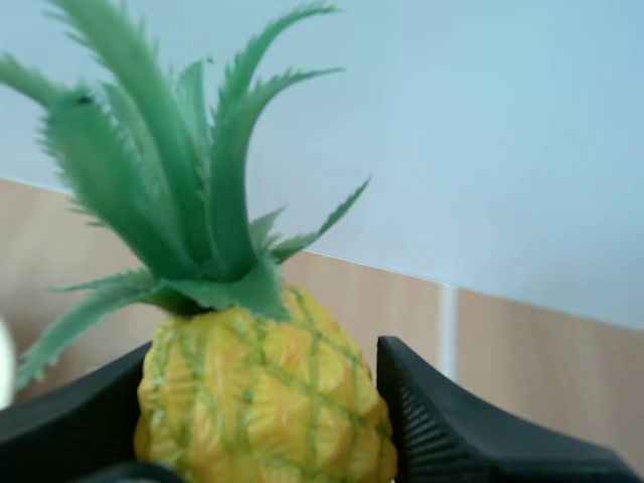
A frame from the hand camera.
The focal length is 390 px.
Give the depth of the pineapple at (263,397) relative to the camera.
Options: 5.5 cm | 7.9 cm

7.9 cm

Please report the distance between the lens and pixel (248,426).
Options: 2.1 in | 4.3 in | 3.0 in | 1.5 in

3.0 in

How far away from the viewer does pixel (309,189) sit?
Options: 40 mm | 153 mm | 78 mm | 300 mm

300 mm

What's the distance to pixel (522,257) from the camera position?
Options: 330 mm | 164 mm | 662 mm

330 mm

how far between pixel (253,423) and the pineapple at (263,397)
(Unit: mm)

5 mm.

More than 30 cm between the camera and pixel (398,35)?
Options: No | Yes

No

